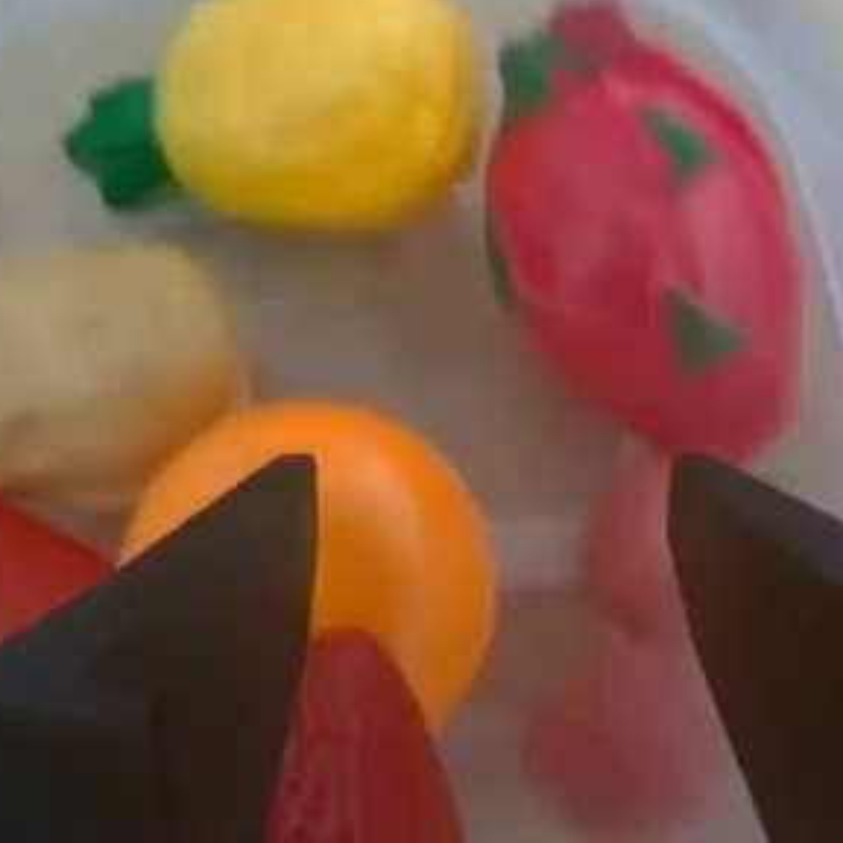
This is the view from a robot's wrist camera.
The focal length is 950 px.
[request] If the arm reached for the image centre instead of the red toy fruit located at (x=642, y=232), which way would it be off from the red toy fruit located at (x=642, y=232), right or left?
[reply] left
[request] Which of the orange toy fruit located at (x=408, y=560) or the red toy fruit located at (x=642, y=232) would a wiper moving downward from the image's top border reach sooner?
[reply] the red toy fruit
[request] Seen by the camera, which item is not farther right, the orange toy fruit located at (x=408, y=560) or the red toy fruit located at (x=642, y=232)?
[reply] the orange toy fruit
